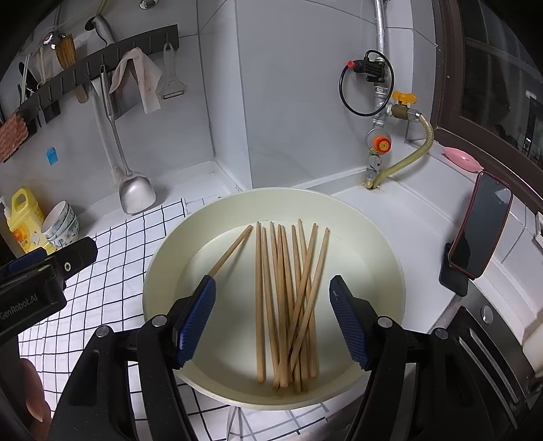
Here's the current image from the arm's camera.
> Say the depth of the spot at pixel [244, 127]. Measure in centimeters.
28.7 cm
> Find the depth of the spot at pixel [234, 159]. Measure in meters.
0.395 m
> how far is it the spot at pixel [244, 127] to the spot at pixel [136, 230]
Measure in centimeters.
30.4 cm
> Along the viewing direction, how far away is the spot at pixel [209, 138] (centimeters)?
51.0 cm
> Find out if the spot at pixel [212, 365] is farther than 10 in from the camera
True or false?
False
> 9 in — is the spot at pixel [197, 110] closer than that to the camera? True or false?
False
